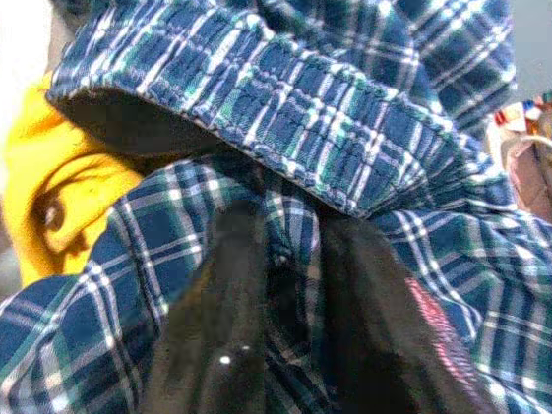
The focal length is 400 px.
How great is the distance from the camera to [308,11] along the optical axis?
0.10m

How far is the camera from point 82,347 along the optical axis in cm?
8.2

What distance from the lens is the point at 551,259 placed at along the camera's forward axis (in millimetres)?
102

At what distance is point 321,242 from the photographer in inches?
3.36

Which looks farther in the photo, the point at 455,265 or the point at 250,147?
the point at 455,265

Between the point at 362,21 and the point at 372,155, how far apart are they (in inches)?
1.41

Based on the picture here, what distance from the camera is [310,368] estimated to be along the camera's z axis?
0.09 metres

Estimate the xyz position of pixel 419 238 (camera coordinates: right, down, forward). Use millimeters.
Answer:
(37, 8, 105)

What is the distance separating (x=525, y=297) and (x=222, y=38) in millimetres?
92

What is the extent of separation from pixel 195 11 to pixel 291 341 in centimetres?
7.8

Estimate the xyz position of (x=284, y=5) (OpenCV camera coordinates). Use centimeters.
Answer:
(0.2, -4.9, 9.5)

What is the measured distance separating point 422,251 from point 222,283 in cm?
6.2

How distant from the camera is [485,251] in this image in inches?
3.88

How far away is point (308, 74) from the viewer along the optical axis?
0.09 m

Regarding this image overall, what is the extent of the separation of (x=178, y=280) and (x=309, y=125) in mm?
49

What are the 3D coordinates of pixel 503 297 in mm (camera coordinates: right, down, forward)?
(55, 22, 97)

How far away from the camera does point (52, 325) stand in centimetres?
8.5

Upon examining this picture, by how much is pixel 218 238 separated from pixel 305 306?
0.02 meters

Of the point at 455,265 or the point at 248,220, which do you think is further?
the point at 455,265

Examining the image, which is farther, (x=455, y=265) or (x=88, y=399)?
(x=455, y=265)

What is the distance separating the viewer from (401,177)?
9.2 cm
